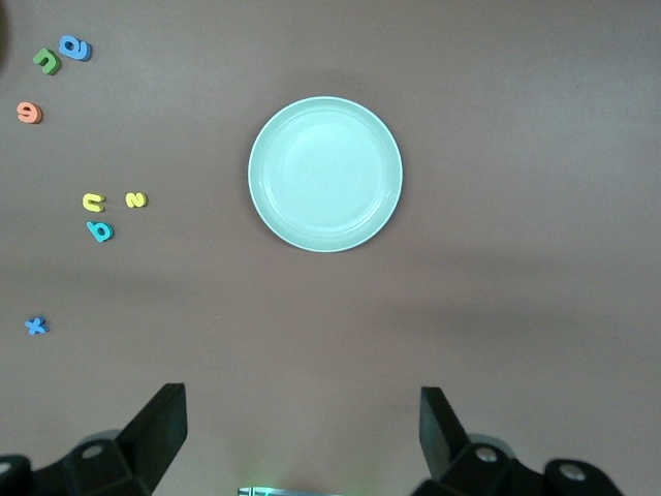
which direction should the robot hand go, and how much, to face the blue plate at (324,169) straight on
right: 0.003 m, up: 0.122 m
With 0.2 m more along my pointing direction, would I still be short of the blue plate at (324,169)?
yes
